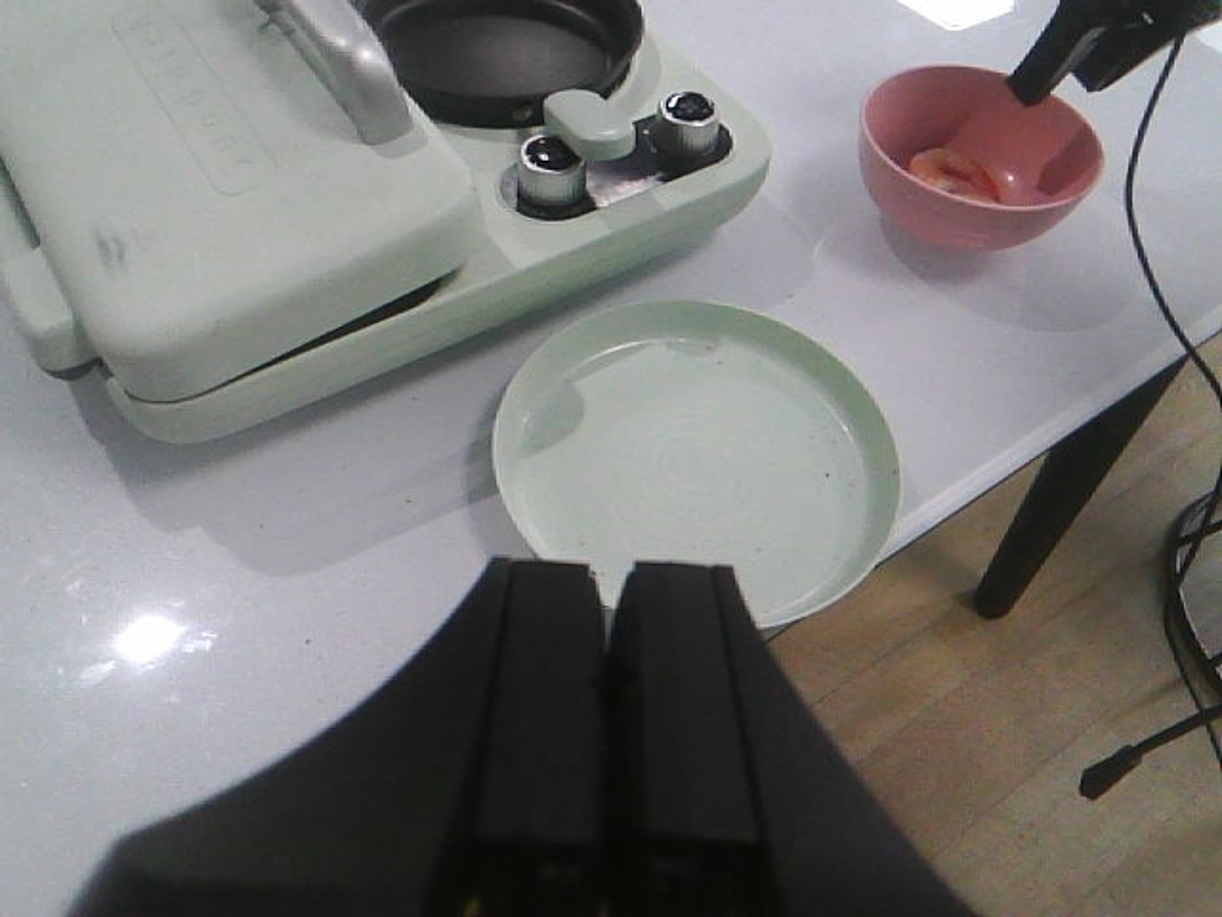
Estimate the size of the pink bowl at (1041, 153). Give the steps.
True size ≈ 13.2 cm
Edges: (860, 146), (1101, 172)
Size in pixels = sqrt((1101 - 860)^2 + (172 - 146)^2) = 242 px
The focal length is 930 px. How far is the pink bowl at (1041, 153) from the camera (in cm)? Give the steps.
Distance from the camera = focal length * true size / size in pixels = 930 * 13.2 / 242 = 50.7 cm
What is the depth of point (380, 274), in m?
0.387
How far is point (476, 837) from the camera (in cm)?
7.1
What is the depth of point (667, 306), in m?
0.480
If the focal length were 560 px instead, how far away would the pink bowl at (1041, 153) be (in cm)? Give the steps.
Distance from the camera = focal length * true size / size in pixels = 560 * 13.2 / 242 = 30.5 cm
